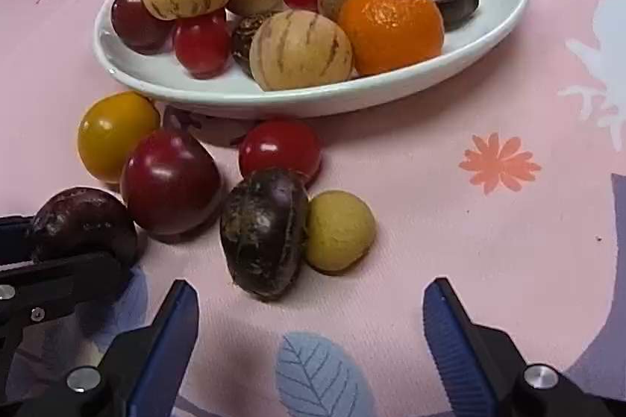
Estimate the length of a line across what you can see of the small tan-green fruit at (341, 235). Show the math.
Real size ≈ 2.8 cm
Opposite edges: (340, 273), (343, 191)
Size in pixels = sqrt((343 - 340)^2 + (273 - 191)^2) = 82 px
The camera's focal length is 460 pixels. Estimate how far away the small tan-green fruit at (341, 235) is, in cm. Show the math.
Distance = focal length * real size / size in pixels = 460 * 2.8 / 82 = 15.7 cm
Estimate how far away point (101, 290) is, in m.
0.148
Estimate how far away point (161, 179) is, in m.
0.159
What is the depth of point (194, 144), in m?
0.168
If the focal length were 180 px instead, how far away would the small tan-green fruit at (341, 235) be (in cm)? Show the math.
Distance = focal length * real size / size in pixels = 180 * 2.8 / 82 = 6.1 cm
